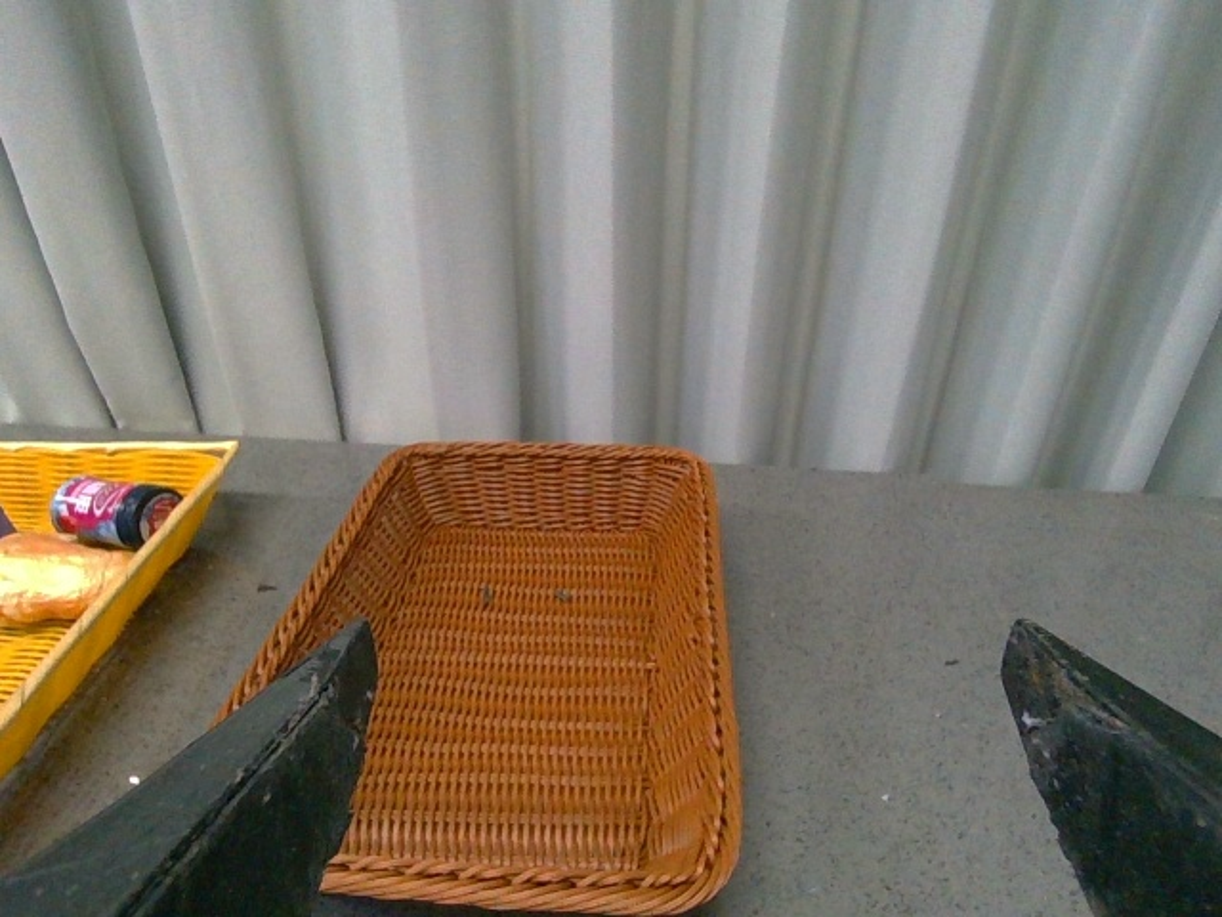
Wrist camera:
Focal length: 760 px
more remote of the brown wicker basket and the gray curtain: the gray curtain
